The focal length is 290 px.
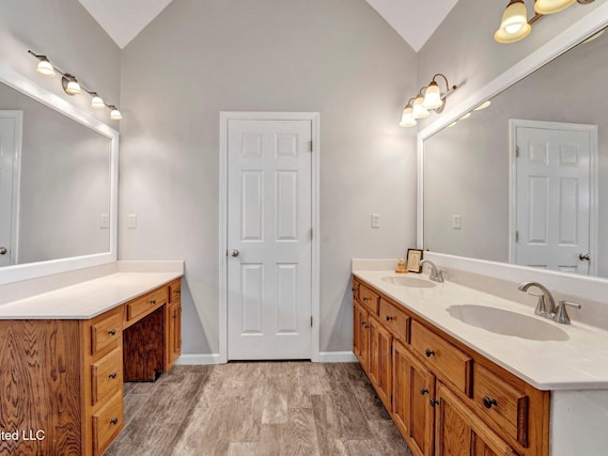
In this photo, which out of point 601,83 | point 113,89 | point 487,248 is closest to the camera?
point 601,83

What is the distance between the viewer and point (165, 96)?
96.4 inches

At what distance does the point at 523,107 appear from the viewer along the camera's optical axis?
1.51m

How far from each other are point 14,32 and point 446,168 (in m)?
2.70

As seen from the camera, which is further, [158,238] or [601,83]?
[158,238]

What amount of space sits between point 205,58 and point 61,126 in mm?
1256

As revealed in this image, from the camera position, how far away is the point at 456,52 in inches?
81.4

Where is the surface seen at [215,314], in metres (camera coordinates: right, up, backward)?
(-0.76, -0.74, -2.48)

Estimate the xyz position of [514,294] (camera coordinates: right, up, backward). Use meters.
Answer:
(1.06, -0.33, -1.52)

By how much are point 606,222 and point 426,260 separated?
49.7 inches

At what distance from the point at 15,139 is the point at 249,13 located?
200cm

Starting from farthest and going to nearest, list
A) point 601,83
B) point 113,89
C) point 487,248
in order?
point 113,89 → point 487,248 → point 601,83

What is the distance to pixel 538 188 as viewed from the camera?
1417 mm

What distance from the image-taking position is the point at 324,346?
2556 millimetres

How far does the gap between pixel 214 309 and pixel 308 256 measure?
36.2 inches

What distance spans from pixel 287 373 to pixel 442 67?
2.62 m

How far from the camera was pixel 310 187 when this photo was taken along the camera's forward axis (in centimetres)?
253

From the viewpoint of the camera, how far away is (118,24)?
229cm

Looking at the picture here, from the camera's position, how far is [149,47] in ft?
7.98

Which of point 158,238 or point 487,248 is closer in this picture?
point 487,248

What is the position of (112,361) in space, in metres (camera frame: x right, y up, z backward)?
(-0.94, -0.66, -1.41)

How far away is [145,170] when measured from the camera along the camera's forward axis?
7.99ft

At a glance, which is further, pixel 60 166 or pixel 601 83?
pixel 60 166
